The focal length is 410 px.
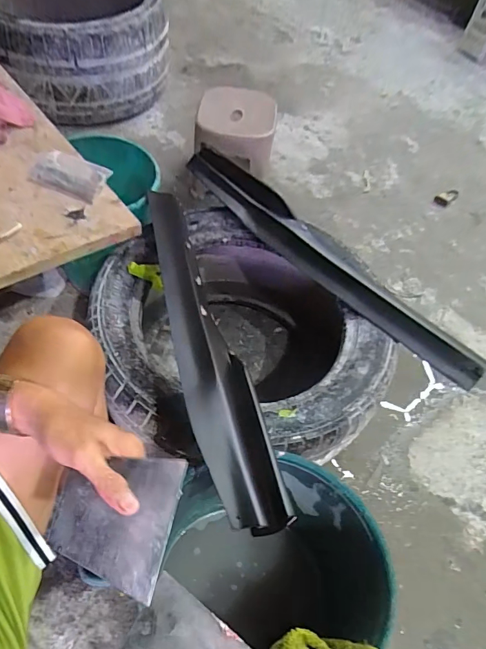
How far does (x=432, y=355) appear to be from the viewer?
31.75 inches

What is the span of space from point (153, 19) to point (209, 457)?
157.3 cm

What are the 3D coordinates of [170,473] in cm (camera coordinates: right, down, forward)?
(-5.5, 11.4, 27.9)

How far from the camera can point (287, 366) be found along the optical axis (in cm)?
102.1

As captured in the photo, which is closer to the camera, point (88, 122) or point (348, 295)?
point (348, 295)

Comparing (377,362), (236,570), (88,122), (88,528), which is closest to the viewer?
(88,528)

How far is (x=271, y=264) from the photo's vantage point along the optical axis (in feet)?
3.648

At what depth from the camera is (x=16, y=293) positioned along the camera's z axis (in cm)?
104.2

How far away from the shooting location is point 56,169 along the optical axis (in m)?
0.728

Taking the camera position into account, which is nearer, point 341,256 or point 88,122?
point 341,256

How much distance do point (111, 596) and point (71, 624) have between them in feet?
0.263

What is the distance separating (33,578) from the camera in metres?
0.395

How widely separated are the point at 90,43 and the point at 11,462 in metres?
1.384

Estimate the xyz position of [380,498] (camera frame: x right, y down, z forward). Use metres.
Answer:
(0.287, 0.380, 0.817)

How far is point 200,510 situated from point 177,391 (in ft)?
0.678

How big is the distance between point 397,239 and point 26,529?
129.7 cm

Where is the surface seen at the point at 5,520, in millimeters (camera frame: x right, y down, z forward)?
(-263, 216, 376)

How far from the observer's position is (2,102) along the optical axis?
80.0 cm

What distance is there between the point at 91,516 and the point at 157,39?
168.6 centimetres

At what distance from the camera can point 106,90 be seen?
1539 mm

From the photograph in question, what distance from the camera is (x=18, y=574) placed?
37.0 centimetres

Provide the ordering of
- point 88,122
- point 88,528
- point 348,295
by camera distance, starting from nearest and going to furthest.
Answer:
point 88,528 → point 348,295 → point 88,122
